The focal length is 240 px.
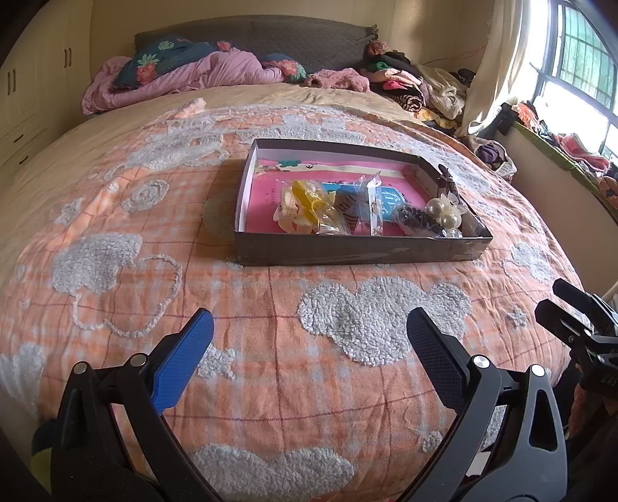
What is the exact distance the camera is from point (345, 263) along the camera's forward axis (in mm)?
227

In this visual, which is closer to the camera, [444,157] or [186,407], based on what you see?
[186,407]

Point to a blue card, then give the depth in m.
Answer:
(390, 199), 0.320 m

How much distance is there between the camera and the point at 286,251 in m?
0.207

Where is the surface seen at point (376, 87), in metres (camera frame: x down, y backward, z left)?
(-1.192, -1.452, -0.508)

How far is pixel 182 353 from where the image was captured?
0.074 m

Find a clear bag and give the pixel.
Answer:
(309, 200)

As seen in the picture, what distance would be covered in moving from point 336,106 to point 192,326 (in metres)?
0.840

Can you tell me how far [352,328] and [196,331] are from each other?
13.1 cm

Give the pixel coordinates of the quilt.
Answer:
(348, 317)

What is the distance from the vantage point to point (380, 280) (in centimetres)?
22.1

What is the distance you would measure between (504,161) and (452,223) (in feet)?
5.164

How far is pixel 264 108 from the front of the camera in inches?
25.97

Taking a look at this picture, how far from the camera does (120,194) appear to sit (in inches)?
10.82

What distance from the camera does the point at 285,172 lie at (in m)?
0.344

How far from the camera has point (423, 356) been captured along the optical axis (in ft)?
0.283

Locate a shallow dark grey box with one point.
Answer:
[359,251]

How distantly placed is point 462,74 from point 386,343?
7.738ft

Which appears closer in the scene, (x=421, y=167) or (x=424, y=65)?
(x=421, y=167)

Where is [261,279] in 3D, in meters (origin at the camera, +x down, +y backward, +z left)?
(0.029, -0.204, 0.041)

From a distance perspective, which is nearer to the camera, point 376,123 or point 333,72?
point 376,123
